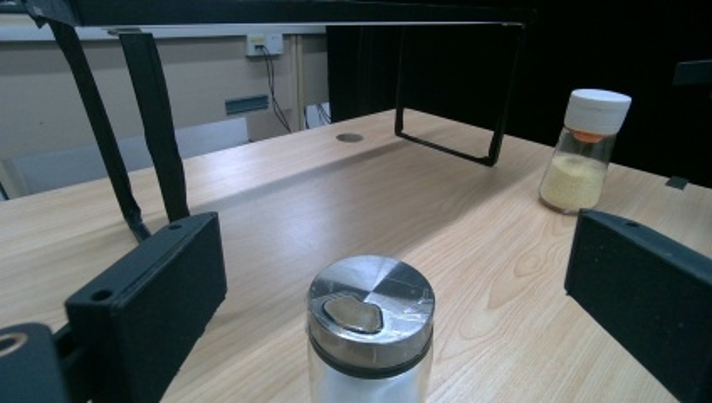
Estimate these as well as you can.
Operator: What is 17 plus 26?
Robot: 43
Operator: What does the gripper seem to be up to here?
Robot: Probably reaching for a container
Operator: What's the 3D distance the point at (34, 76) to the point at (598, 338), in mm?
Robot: about 1704 millimeters
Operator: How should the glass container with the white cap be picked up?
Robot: Grip it gently but firmly around its glass body and keep it upright so it doesn't slip or spill.
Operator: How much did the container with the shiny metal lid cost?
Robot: Can't tell from the photo
